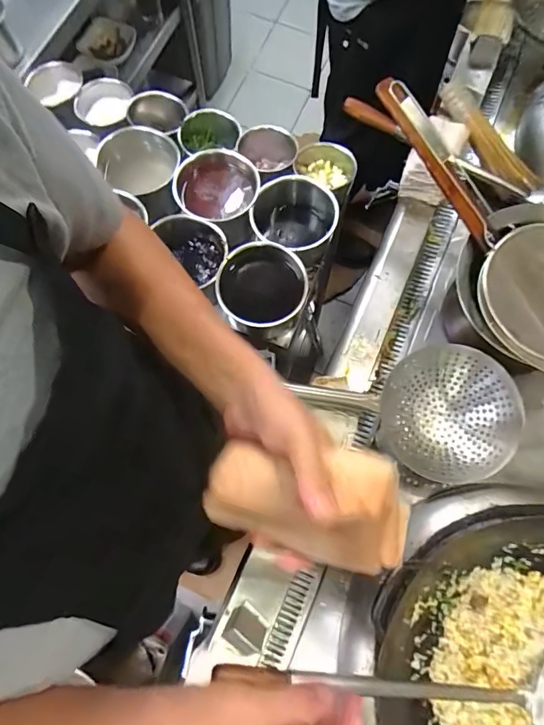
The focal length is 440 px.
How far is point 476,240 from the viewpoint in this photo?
72.9 cm

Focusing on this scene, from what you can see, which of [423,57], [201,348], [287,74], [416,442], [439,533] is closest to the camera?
[201,348]

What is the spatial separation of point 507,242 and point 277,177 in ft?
1.347

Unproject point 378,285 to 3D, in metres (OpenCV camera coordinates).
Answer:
(0.205, -0.148, 0.841)

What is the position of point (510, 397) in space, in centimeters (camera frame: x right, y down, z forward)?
(39.9, 5.8, 73.4)

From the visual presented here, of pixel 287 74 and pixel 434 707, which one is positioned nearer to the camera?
pixel 434 707

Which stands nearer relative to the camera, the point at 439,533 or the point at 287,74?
the point at 439,533

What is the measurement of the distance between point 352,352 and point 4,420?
2.168 ft

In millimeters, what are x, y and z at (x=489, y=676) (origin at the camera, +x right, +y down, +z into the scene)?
(288, 415, 580)

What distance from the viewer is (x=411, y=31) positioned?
0.907m

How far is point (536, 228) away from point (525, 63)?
656 mm

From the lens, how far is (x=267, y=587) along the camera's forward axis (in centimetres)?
69.2

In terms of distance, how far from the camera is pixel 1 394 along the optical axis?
21.0 centimetres

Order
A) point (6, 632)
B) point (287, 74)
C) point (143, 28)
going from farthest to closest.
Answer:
point (287, 74)
point (143, 28)
point (6, 632)

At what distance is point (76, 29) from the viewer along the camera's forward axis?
123.6 centimetres

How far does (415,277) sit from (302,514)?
2.334 feet

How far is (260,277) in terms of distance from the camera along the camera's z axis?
803mm

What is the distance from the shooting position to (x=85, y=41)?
122.5 centimetres

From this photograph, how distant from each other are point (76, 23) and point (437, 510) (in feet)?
5.041

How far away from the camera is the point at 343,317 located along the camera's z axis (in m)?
1.595

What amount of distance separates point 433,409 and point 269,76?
1.869 m

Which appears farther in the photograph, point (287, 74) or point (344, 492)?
point (287, 74)

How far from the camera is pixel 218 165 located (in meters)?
0.843
